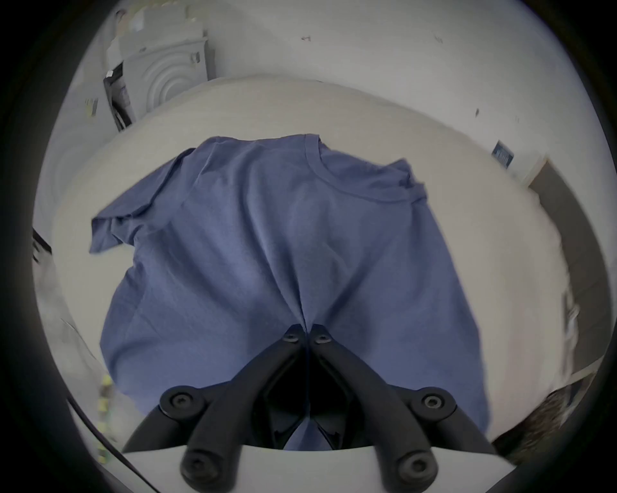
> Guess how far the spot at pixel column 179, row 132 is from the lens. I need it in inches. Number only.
10.2
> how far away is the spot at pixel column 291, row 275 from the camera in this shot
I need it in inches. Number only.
6.0
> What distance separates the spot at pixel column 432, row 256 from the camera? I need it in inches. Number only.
7.0
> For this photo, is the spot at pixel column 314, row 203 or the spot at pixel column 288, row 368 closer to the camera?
spot at pixel column 288, row 368
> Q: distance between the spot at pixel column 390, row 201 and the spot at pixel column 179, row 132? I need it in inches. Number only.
16.1
